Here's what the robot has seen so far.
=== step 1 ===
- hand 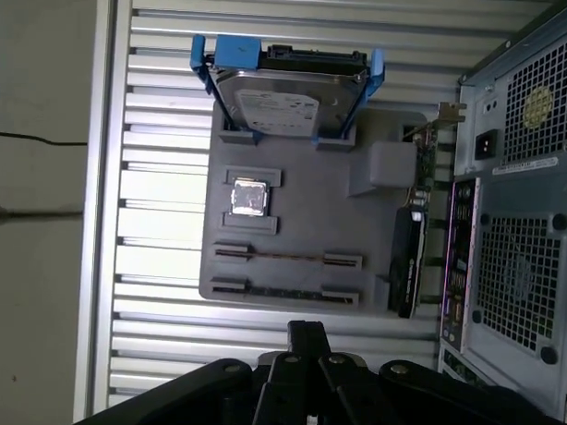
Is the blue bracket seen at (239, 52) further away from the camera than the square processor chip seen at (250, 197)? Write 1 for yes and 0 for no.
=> 0
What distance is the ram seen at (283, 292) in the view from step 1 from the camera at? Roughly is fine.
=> Approximately 37cm
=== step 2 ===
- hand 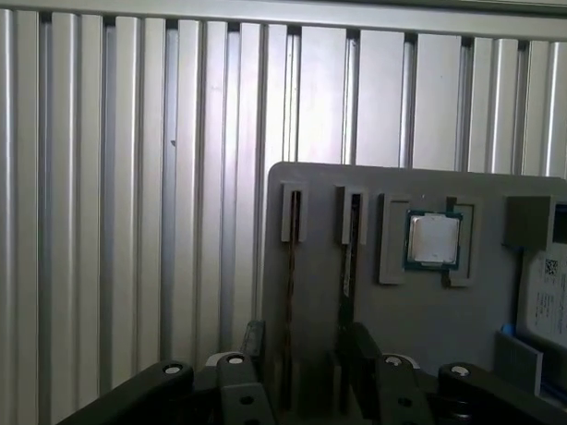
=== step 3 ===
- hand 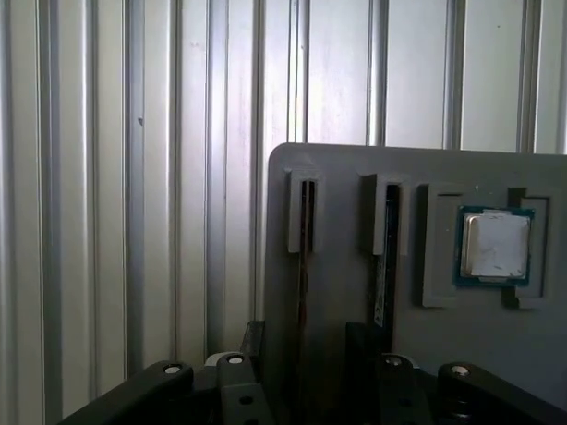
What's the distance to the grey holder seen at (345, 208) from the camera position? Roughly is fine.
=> Approximately 17cm
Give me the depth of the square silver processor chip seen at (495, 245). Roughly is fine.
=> Approximately 17cm
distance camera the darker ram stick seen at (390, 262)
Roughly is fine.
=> Approximately 16cm
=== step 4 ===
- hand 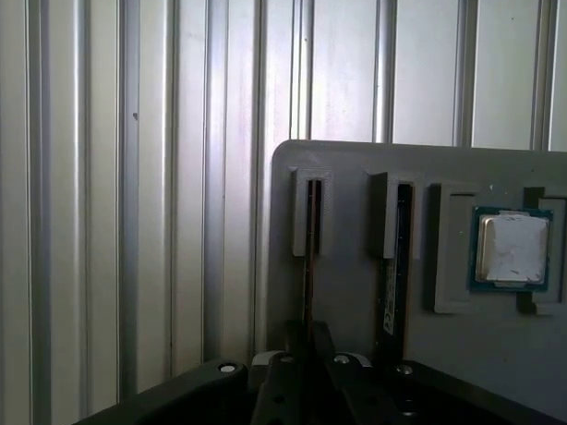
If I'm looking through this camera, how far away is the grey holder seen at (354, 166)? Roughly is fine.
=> Approximately 16cm
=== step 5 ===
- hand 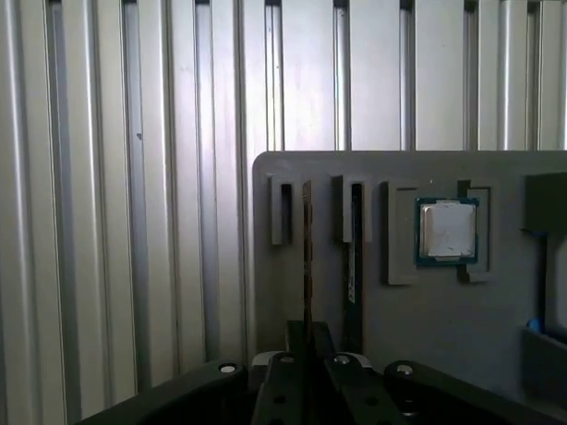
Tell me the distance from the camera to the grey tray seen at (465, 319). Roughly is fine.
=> Approximately 21cm
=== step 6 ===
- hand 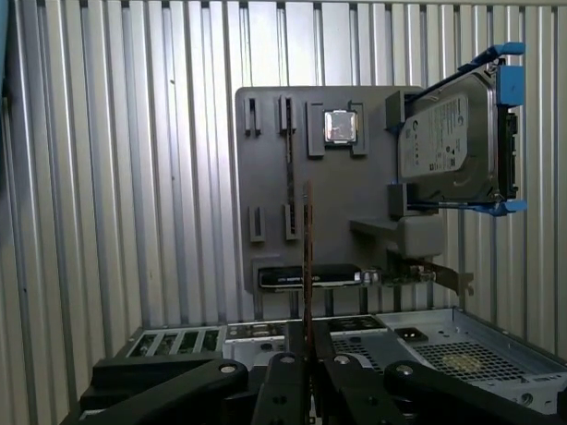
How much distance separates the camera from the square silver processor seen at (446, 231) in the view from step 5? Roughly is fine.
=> Approximately 20cm
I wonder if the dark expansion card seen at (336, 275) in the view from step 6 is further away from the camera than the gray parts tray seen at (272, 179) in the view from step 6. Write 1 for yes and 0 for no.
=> 0
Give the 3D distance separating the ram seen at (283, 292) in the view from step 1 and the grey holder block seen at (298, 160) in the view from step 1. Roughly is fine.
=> Approximately 13cm
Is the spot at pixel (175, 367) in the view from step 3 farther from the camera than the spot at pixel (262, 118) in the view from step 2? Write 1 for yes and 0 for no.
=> 0
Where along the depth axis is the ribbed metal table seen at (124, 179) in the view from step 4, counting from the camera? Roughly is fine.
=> Approximately 17cm
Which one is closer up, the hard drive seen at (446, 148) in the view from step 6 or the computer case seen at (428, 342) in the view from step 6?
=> The hard drive
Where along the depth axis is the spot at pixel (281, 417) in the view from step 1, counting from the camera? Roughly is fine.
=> Approximately 8cm
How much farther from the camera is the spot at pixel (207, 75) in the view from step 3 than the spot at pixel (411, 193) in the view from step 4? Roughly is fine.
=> 4cm
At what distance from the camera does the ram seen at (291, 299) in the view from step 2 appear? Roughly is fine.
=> Approximately 23cm
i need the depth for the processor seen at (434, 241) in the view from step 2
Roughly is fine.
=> Approximately 23cm
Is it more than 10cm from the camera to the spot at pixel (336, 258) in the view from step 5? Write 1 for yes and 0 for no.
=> 1
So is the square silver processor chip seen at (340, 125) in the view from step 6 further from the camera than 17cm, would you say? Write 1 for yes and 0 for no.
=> 1
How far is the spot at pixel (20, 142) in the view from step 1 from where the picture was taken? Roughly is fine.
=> Approximately 117cm
